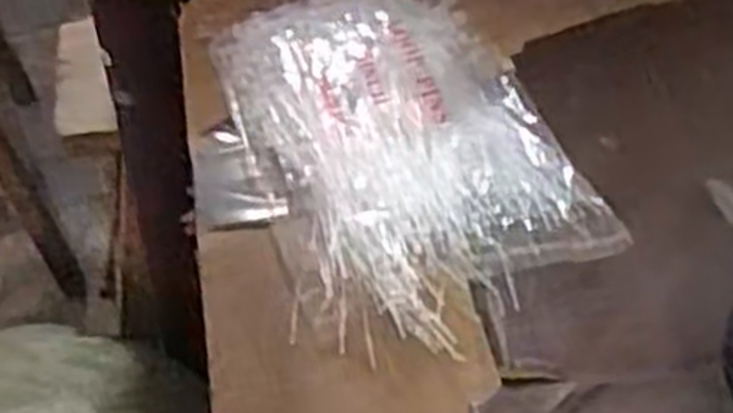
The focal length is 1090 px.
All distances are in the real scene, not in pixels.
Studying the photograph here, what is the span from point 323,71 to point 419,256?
0.120 metres

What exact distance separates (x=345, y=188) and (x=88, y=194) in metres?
1.009

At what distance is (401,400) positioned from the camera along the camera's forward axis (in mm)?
440

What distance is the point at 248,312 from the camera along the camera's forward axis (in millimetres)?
473

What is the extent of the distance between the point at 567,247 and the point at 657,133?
0.114 metres

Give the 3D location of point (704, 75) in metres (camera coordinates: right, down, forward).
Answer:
(0.178, -0.069, 0.578)

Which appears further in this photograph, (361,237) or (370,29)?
(370,29)

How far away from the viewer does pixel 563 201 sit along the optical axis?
0.507 meters

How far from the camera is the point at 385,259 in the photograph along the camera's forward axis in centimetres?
47.3

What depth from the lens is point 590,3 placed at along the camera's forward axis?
24.52 inches

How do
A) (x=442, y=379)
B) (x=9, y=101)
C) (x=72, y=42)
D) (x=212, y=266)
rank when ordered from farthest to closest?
(x=9, y=101) → (x=72, y=42) → (x=212, y=266) → (x=442, y=379)

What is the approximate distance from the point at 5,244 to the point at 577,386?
1.024 metres

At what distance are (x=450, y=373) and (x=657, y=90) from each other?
0.707 ft

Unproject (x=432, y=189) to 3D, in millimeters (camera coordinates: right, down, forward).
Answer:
(29, -7, 490)

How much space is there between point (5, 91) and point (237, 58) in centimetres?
100.4

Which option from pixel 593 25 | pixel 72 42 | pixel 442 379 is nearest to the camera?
pixel 442 379

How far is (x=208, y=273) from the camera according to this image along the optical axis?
497 millimetres

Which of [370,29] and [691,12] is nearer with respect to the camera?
[370,29]

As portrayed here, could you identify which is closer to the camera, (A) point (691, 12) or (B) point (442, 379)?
(B) point (442, 379)

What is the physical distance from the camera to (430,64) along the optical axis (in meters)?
0.546

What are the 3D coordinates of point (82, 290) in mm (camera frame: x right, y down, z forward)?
(-352, 105, 1338)

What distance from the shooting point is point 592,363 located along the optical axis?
45.3 cm

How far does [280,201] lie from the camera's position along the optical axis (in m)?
0.509
